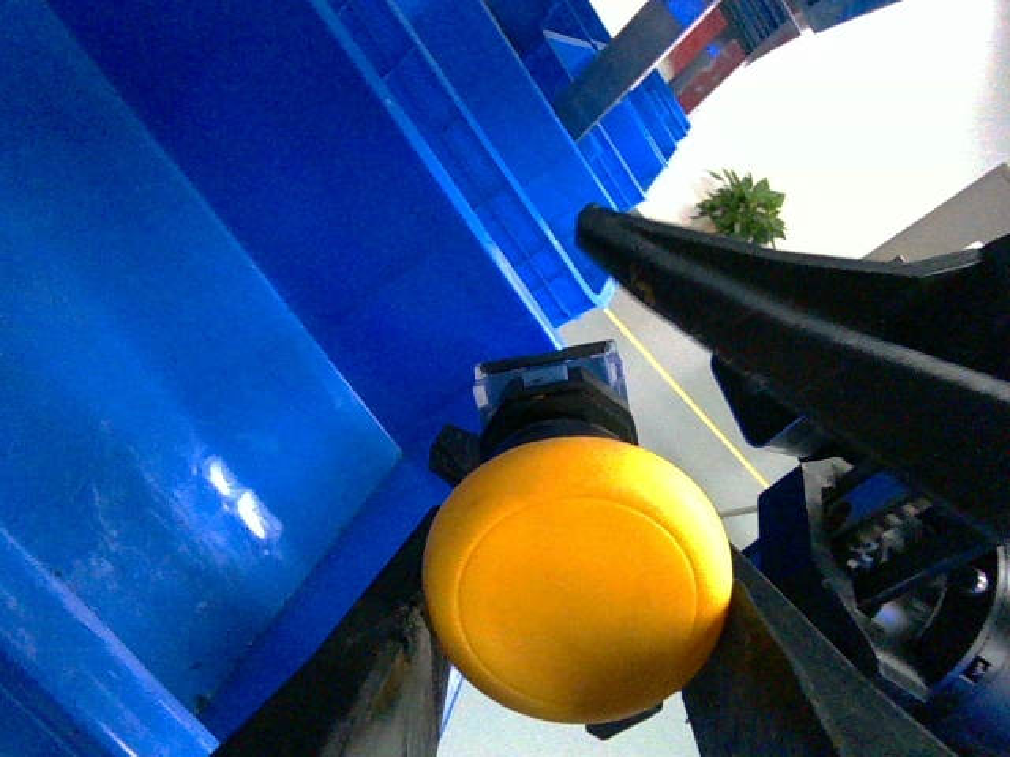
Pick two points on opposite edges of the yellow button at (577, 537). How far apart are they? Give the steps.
True size ≈ 3.5 cm
Edges: (577, 437), (577, 723)
Size in pixels = 723 - 437 = 286 px
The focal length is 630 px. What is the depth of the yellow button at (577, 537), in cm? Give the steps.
Depth = focal length * true size / size in pixels = 630 * 3.5 / 286 = 7.7 cm
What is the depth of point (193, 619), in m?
0.328
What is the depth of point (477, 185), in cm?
57.4
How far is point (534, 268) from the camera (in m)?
0.601
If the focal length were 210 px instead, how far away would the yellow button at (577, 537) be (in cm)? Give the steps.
Depth = focal length * true size / size in pixels = 210 * 3.5 / 286 = 2.6 cm
